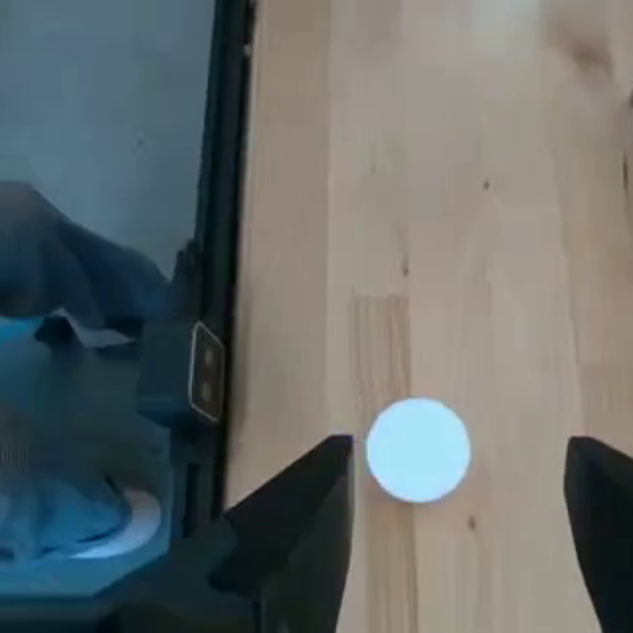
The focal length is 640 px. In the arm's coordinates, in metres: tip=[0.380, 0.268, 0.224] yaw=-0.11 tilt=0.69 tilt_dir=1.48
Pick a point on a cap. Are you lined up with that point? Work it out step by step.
Cap: pixel (418, 446)
Where the gripper would land if lowered vertically: (431, 534)
Offset right in the image ≈ -0.008 m
Offset up in the image ≈ 0.033 m
Image right, in the arm's axes = (cos(yaw), sin(yaw)) = (cos(-0.11), sin(-0.11)) = (0.994, -0.110)
Image up, in the arm's axes = (-sin(yaw), cos(yaw)) = (0.110, 0.994)
Move = offset right × image right + offset up × image up = -0.008 × (0.994, -0.110) + 0.033 × (0.110, 0.994) = (-0.004, 0.034) m
Target = tip + move = (0.380, 0.268) + (-0.004, 0.034) = (0.376, 0.302) m
Distance to move = √((-0.004)² + 0.034²) = 0.034 m
Lined up (within 0.02 m)? 0.034 ≥ 0.02, so no
